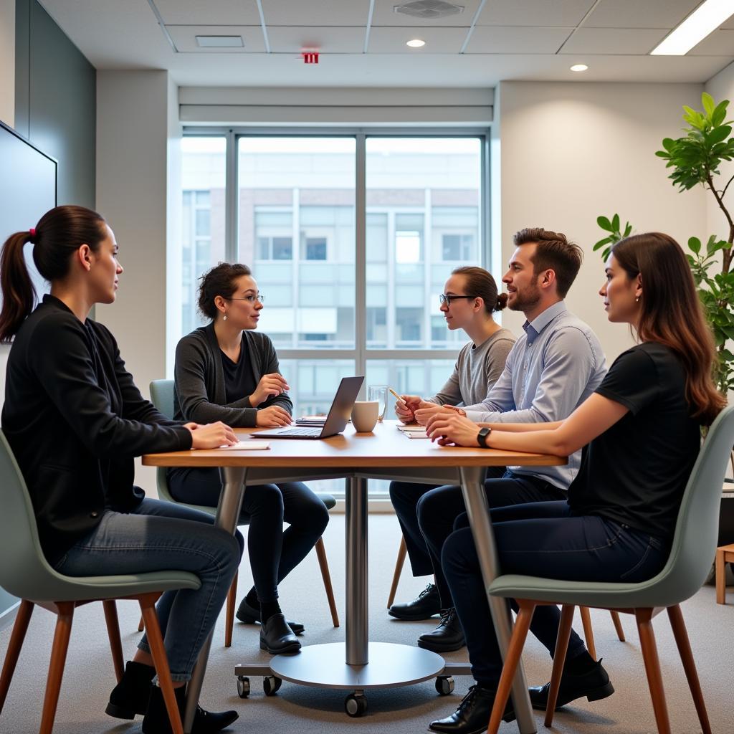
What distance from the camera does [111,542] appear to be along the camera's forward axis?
6.00ft

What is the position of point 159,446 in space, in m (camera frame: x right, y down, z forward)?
(-0.46, 0.18, 1.86)

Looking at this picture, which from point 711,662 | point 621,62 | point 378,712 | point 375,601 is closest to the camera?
point 378,712

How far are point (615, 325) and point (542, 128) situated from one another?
4.37 ft

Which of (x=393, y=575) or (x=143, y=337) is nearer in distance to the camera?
(x=393, y=575)

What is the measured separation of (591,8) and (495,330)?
6.78 ft

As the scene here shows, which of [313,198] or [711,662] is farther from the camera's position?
[313,198]

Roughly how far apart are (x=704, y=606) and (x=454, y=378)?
4.62 ft

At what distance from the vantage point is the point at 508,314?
17.4ft

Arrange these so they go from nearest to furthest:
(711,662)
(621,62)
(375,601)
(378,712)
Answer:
(378,712)
(711,662)
(375,601)
(621,62)

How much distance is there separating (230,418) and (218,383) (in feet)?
0.95

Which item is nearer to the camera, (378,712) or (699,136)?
(378,712)

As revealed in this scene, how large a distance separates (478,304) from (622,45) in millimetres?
2483

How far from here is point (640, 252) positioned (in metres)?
1.90

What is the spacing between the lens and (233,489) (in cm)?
197

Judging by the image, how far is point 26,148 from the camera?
11.4 feet

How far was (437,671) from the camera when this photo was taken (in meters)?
2.35

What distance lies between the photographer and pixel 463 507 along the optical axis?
8.26 feet

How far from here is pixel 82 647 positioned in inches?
112

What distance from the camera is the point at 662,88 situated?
5352 mm

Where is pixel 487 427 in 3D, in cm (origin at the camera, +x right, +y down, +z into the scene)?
(29, 15, 205)

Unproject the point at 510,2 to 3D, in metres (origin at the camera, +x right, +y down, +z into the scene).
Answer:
(0.70, -1.79, 4.12)

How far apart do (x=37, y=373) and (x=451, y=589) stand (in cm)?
107
